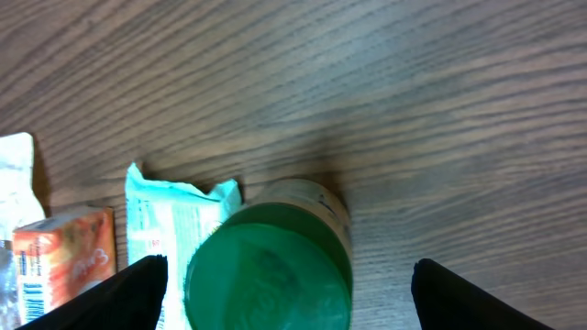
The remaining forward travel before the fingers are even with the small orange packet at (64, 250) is 6.7 centimeters.
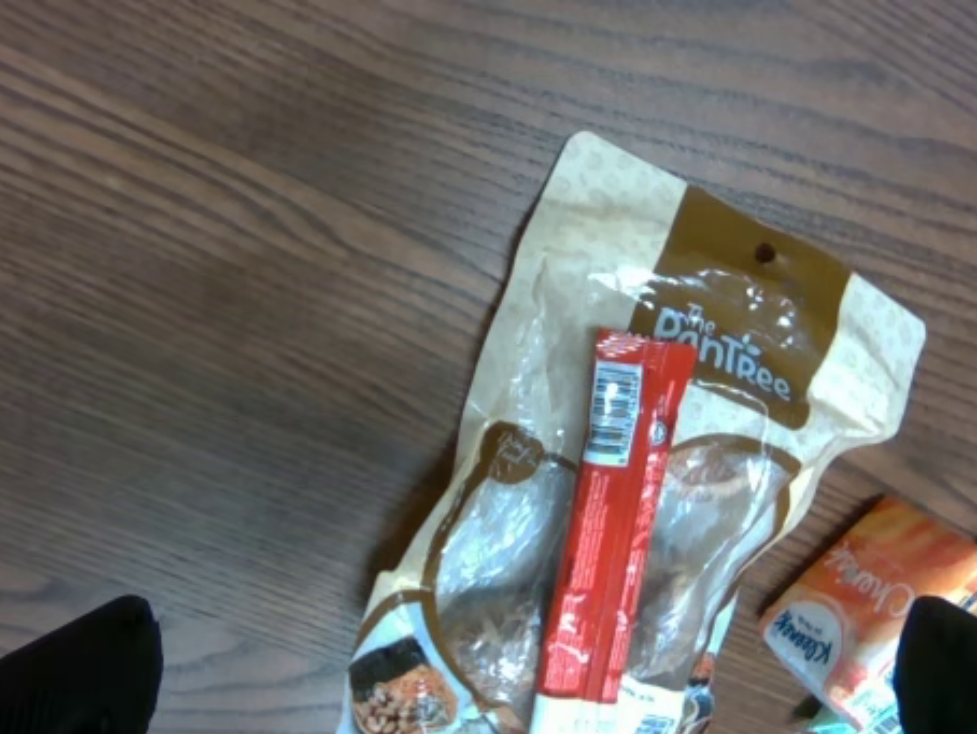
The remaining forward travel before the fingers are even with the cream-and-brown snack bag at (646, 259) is 15.5 centimeters.
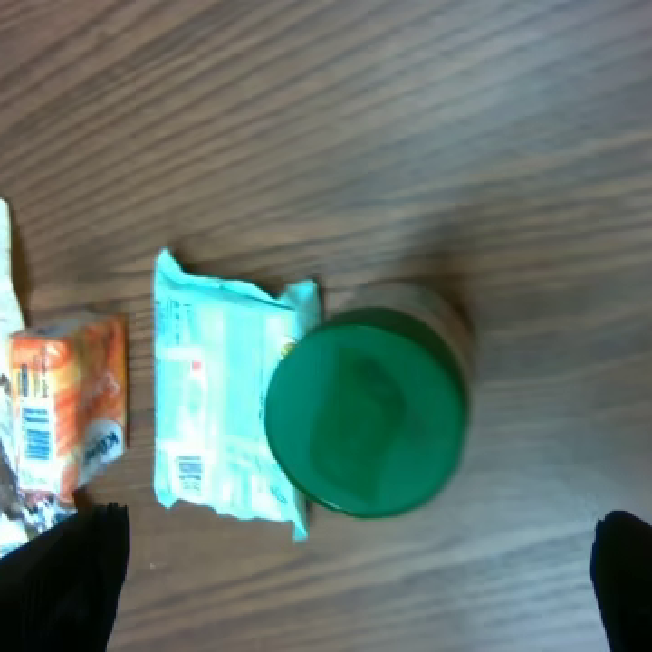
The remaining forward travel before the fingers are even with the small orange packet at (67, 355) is 14.8 centimeters.
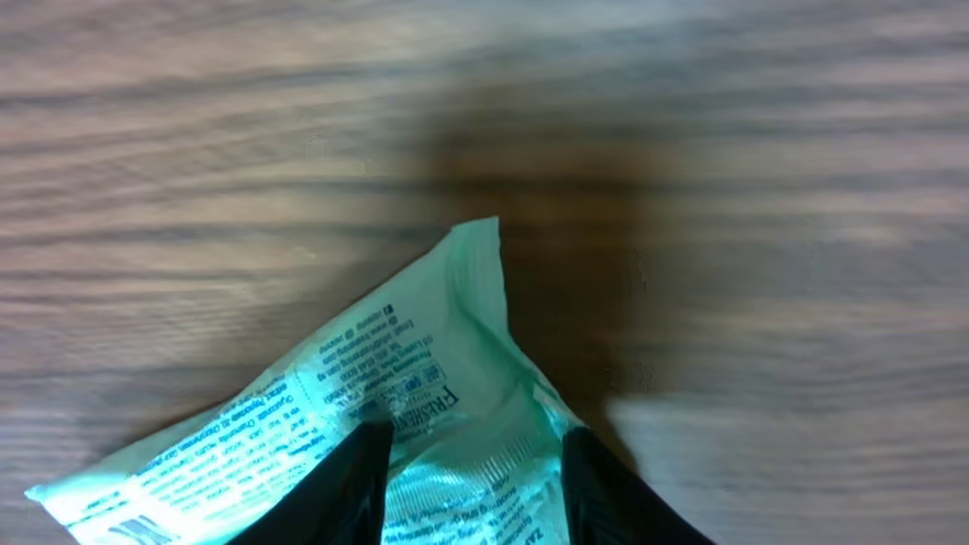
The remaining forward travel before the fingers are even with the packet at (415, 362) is 1.2 centimeters.
